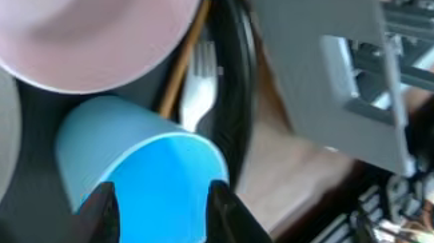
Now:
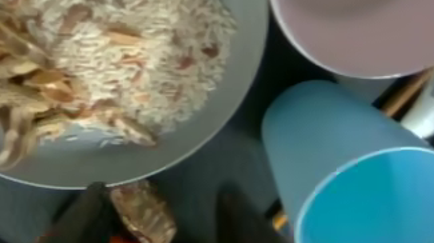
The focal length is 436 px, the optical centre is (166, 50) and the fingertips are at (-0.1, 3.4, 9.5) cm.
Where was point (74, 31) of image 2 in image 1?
out of view
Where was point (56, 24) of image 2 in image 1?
out of view
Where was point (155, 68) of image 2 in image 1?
out of view
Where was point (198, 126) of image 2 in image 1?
out of view
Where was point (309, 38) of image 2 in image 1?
[53, 70]
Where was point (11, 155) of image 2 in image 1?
out of view
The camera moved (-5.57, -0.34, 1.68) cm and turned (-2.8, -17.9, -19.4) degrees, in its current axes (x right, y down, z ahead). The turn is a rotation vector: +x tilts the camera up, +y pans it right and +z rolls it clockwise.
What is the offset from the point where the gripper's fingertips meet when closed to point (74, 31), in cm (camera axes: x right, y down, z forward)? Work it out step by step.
Match in image 1: out of view, so can't triangulate
Depth ~ 20.5 cm
Right of the camera = (x - centre x) * depth / focal length = (74 - 166) * 20.5 / 436 = -4.3 cm
Down from the camera = (y - centre y) * depth / focal length = (31 - 50) * 20.5 / 436 = -0.9 cm
From the fingertips = (right, down, depth) - fingertips = (-4.3, -0.9, 20.5) - (-0.1, 3.4, 9.5) = (-4.2, -4.3, 11.0) cm
Would closing now pinch that exact spot? no
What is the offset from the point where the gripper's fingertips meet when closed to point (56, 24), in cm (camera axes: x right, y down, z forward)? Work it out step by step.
Match in image 1: out of view, so can't triangulate
Depth ~ 20.7 cm
Right of the camera = (x - centre x) * depth / focal length = (56 - 166) * 20.7 / 436 = -5.2 cm
Down from the camera = (y - centre y) * depth / focal length = (24 - 50) * 20.7 / 436 = -1.2 cm
From the fingertips = (right, down, depth) - fingertips = (-5.2, -1.2, 20.7) - (-0.1, 3.4, 9.5) = (-5.1, -4.6, 11.2) cm
Would closing now pinch that exact spot? no
